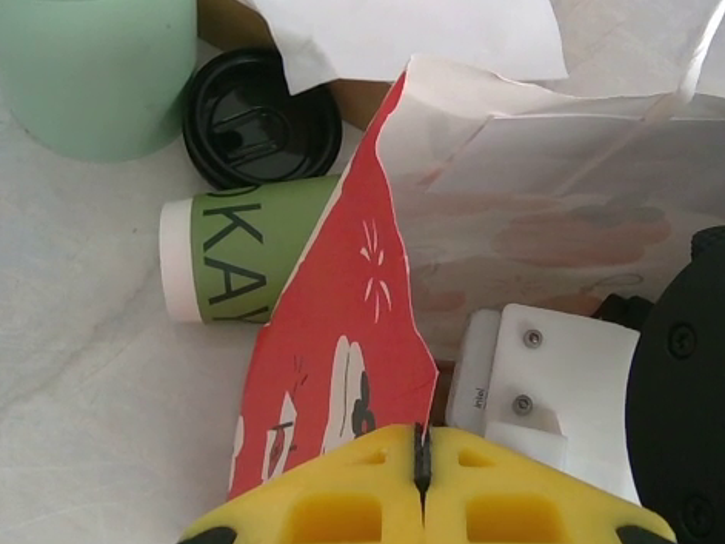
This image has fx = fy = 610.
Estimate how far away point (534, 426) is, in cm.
16.9
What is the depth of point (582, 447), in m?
0.167
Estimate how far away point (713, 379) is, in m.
0.101
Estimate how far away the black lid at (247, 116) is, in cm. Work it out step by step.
Actual span ~ 8.8 cm
Edges: (184, 126), (336, 104)
Span in the image = sqrt((336 - 184)**2 + (126 - 104)**2) = 154 px
Depth = focal length * actual span / span in the image = 610 * 8.8 / 154 = 34.9 cm
